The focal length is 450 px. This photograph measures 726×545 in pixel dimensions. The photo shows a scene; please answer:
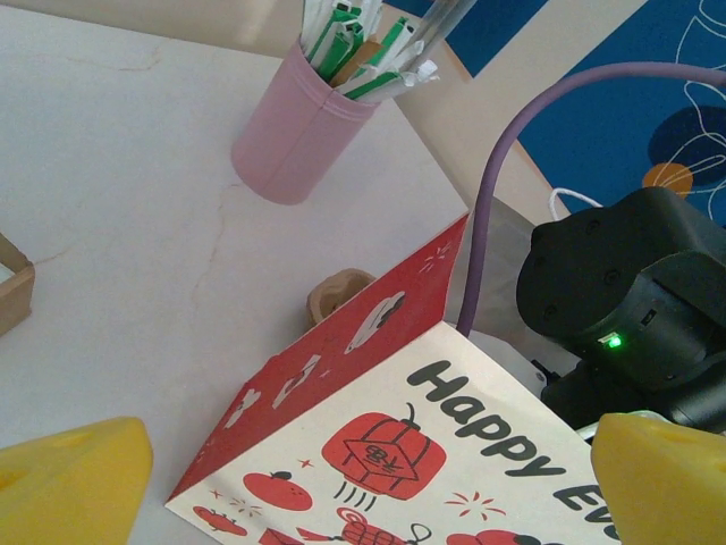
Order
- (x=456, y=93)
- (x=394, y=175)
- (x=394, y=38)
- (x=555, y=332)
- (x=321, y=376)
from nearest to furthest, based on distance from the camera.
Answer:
(x=555, y=332) → (x=321, y=376) → (x=394, y=38) → (x=394, y=175) → (x=456, y=93)

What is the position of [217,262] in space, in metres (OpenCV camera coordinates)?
(-0.139, -0.009, 0.424)

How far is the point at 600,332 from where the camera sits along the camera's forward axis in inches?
6.10

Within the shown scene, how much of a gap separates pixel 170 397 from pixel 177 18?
0.48 metres

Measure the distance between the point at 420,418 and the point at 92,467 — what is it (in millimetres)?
115

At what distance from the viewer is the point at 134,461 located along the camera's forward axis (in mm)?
89

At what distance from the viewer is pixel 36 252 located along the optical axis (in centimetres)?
33.2

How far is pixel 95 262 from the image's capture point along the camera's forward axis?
1.165 feet

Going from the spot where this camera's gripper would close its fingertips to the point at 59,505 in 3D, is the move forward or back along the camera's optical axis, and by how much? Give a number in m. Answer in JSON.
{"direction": "back", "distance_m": 0.025}

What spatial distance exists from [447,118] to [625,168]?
1.070ft

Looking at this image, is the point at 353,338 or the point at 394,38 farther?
the point at 394,38

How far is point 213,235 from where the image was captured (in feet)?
1.44

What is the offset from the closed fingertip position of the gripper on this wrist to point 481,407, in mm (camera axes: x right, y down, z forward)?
(39, 11, 59)

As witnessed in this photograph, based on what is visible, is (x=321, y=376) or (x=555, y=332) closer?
(x=555, y=332)

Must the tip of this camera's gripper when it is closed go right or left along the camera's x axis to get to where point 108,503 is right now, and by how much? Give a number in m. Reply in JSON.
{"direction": "left", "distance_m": 0.048}

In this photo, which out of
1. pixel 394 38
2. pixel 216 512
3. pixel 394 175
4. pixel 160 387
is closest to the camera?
pixel 216 512

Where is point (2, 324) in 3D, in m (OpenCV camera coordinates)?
(-0.230, 0.033, 0.281)

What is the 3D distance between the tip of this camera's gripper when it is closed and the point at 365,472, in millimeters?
120

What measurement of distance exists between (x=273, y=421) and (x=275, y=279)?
247mm

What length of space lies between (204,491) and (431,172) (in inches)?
25.53

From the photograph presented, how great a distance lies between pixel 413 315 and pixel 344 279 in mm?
271

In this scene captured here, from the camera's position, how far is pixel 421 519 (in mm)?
201

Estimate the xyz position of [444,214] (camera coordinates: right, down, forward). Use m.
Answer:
(0.133, -0.096, 0.740)

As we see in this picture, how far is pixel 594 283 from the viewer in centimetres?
16.1

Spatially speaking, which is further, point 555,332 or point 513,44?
point 513,44

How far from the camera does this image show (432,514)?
19.6cm

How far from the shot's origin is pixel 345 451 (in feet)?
0.65
